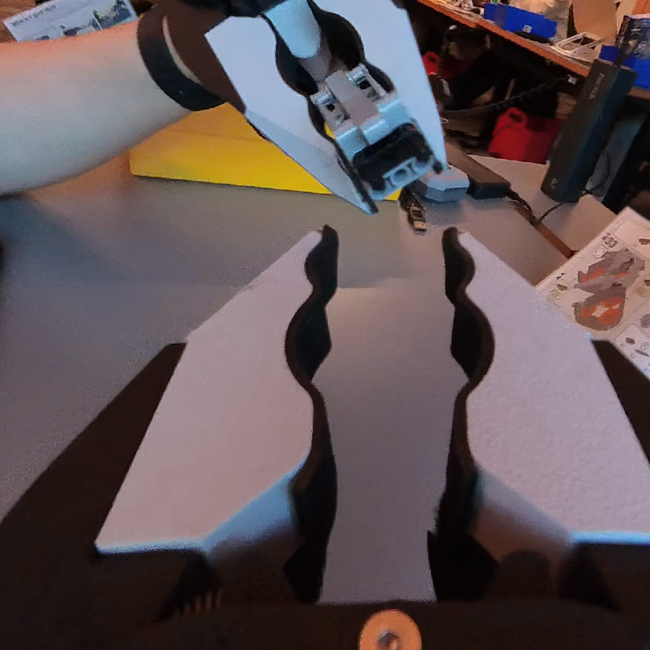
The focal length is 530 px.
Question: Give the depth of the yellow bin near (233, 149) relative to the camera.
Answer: 49.7 centimetres

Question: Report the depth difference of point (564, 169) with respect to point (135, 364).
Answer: 32.2 centimetres

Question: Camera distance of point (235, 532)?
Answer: 6.9 centimetres

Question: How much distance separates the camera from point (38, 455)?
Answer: 27.2 centimetres

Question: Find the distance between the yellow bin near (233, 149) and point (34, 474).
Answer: 32.9 centimetres

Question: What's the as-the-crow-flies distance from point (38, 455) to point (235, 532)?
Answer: 23.6 centimetres

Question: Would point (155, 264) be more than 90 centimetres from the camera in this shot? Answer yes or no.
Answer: no

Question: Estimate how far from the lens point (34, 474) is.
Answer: 26.5 centimetres

